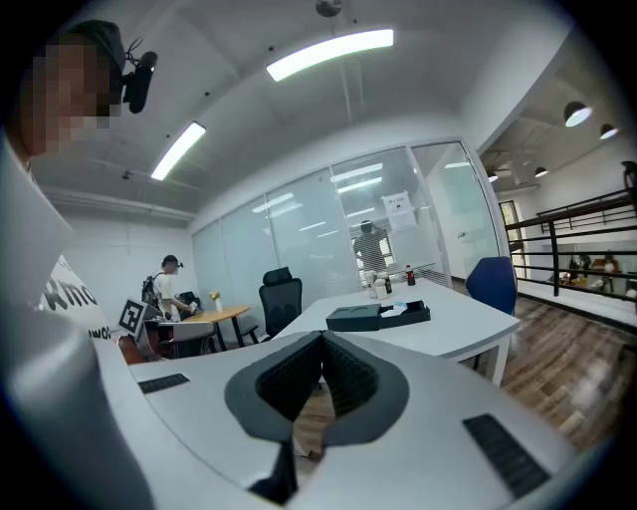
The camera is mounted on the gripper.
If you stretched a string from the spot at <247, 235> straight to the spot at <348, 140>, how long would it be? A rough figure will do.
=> My estimate is 2.2 m.
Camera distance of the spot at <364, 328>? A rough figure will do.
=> Approximately 0.6 m.
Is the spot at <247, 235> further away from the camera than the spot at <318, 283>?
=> yep
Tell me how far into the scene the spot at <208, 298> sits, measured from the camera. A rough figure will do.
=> Close to 2.6 m.
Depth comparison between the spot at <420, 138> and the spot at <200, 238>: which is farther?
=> I'd go with the spot at <200, 238>.
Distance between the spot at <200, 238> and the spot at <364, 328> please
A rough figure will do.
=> Roughly 3.6 m.
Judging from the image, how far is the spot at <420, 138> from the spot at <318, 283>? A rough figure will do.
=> Around 2.5 m, point to point.
